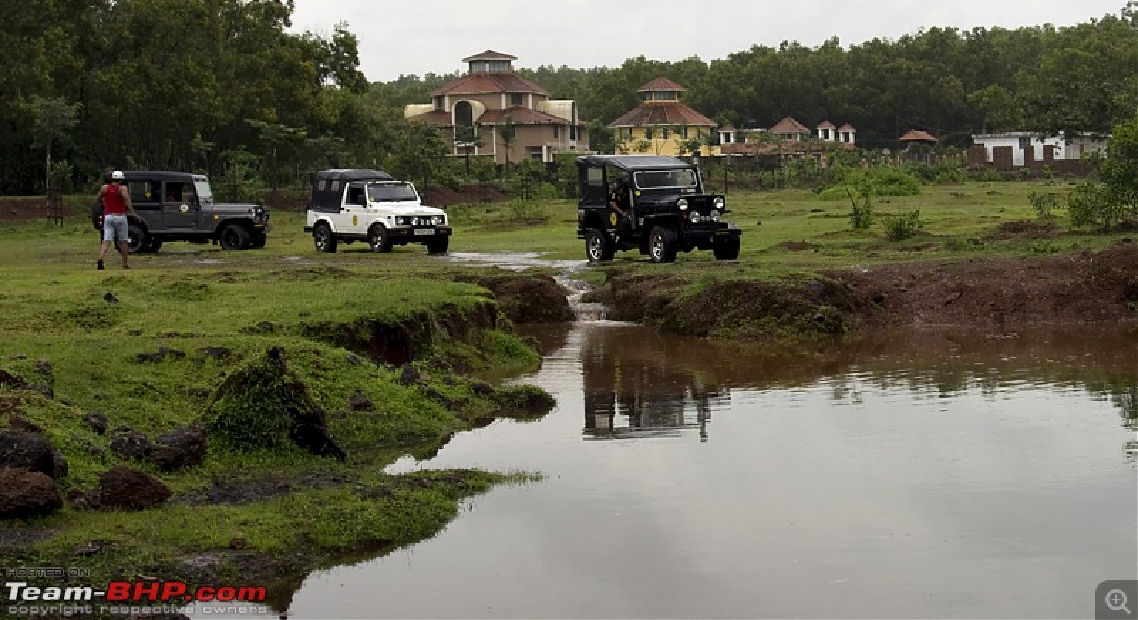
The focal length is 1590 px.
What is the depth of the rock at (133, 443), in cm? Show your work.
Edges: (109, 443), (152, 443)
Actual span ≈ 30.6 cm
Apparent span = 152 - 109 = 43 px
Depth = focal length · actual span / apparent span = 1590 · 30.6 / 43 = 1131.5 cm
